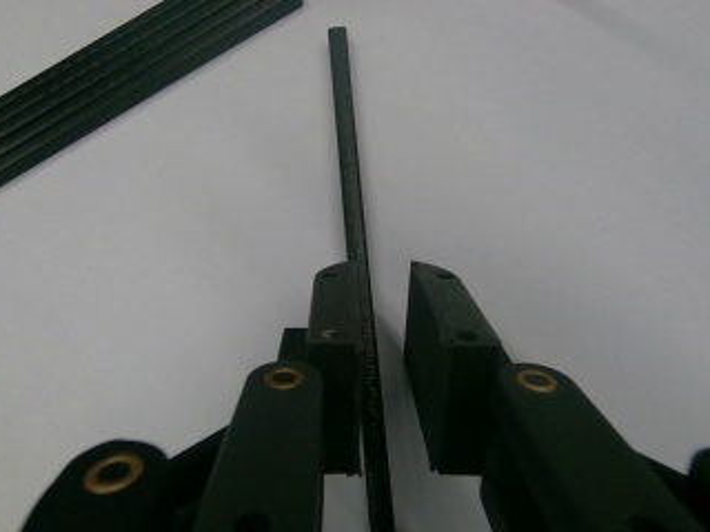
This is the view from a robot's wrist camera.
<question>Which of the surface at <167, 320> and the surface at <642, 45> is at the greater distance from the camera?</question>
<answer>the surface at <642, 45></answer>
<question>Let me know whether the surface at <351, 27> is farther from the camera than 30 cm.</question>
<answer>no</answer>
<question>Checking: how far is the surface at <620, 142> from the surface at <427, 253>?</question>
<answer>about 7 cm</answer>
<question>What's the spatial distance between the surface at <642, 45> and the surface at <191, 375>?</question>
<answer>about 17 cm</answer>
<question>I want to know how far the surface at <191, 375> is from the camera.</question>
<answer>about 11 cm</answer>
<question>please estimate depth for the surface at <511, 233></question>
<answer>about 13 cm</answer>
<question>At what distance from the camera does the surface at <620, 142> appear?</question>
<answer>about 14 cm</answer>
